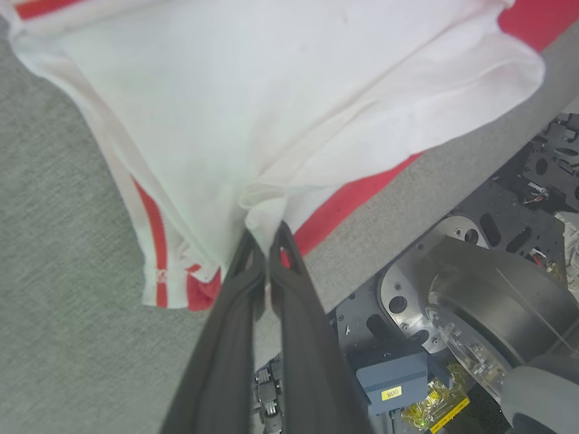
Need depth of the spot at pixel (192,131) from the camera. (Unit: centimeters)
Estimated at 9.9 centimeters.
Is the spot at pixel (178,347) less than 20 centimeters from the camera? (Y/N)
Y
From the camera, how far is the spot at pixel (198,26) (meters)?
It's 0.090 meters away.
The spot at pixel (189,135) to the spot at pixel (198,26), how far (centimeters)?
My estimate is 3.4 centimeters.
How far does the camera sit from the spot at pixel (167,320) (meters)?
I'd estimate 0.125 meters.
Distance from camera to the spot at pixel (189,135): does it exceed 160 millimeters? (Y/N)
N
